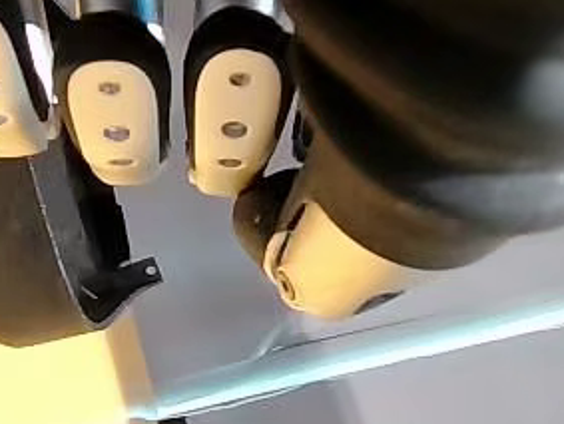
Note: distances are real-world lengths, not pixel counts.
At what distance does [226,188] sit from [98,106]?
0.04 metres

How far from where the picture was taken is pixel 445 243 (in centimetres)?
7.4

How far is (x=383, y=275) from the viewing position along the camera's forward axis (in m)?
0.09

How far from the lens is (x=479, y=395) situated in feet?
3.26

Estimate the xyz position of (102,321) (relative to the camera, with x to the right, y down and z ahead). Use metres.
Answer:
(-0.058, 0.036, 0.189)

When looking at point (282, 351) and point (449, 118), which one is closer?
point (449, 118)

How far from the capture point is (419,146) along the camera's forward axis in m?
0.06

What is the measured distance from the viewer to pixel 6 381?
7.66 inches

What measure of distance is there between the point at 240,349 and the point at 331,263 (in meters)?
0.84

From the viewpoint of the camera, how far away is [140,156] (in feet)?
0.42

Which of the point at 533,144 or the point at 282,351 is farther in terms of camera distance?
the point at 282,351

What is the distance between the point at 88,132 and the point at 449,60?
84 mm

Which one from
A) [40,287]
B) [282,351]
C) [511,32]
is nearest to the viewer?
[511,32]

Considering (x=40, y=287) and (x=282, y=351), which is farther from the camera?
(x=282, y=351)

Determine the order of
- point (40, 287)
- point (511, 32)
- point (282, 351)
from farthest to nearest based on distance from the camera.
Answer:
point (282, 351), point (40, 287), point (511, 32)

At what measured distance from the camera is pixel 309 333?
0.93m

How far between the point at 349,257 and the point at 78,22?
0.223 ft

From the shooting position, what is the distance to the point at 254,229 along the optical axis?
0.413 feet

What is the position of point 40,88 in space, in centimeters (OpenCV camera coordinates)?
(-5.0, -2.6, 11.9)

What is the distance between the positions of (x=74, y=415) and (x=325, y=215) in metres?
0.23

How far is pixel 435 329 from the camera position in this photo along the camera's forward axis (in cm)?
96.5

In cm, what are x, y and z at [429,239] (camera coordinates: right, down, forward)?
(1.7, 0.3, 7.4)

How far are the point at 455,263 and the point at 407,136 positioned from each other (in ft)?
0.09
